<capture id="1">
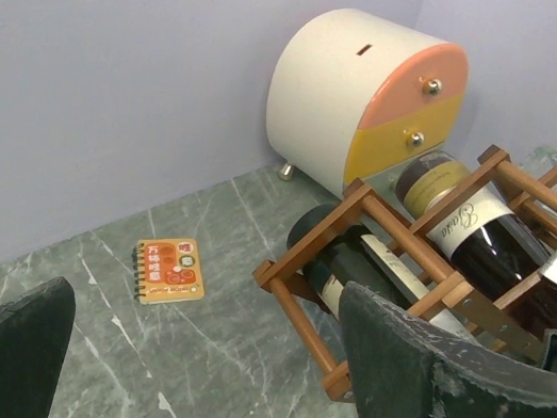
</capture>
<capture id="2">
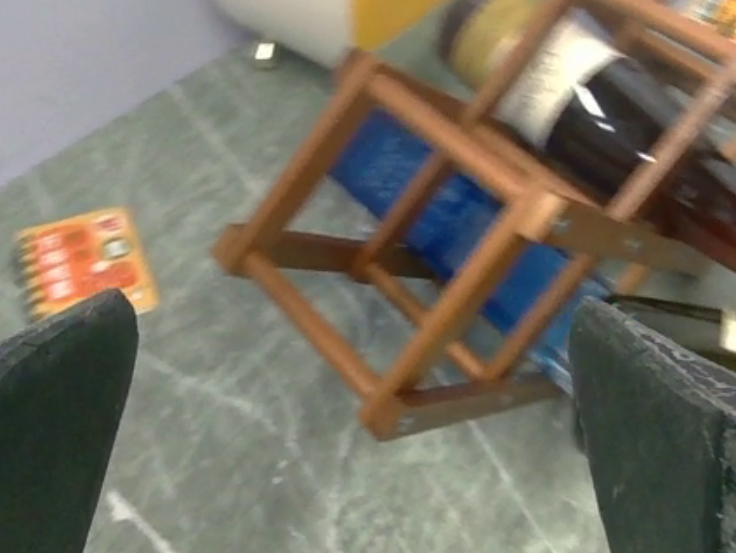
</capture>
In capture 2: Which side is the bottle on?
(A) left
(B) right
(B) right
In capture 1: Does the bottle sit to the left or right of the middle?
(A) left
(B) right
(B) right
